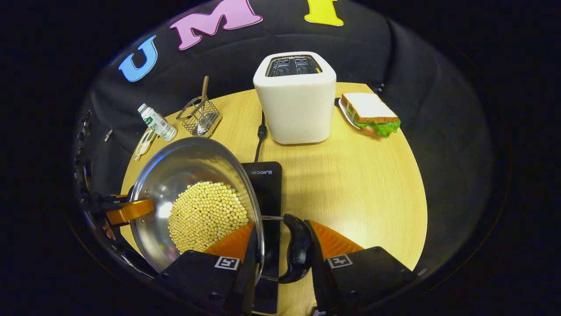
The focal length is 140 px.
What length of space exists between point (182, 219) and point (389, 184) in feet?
1.244

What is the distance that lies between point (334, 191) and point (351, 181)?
0.039 meters

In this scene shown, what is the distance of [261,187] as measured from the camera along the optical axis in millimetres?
206

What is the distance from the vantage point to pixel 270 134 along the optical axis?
0.321 metres

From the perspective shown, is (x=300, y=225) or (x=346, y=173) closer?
(x=300, y=225)

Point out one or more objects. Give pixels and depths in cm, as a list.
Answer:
- black induction cooktop (265, 184): 20.7 cm
- sandwich (370, 114): 22.8 cm
- white toaster (296, 103): 18.5 cm
- steel pot (184, 162): 19.7 cm

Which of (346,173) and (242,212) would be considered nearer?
(242,212)

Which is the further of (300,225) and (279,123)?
(279,123)

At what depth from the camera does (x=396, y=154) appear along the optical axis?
8.95 inches

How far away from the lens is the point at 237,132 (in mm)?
350

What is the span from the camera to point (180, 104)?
56.4cm

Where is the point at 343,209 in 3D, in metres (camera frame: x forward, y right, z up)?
(0.204, 0.103, -0.090)

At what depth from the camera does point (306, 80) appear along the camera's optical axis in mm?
150

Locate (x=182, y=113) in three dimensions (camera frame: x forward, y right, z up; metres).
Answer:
(0.313, -0.287, 0.159)

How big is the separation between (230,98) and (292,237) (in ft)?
1.785

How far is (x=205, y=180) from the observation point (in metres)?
0.208

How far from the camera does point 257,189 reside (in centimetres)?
20.5

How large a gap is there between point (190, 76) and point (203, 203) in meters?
0.652
